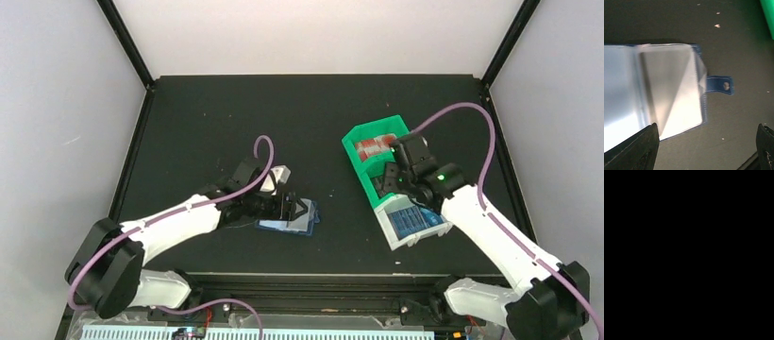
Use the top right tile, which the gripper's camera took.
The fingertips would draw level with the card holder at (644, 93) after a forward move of 1.8 in.
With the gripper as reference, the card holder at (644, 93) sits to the left.
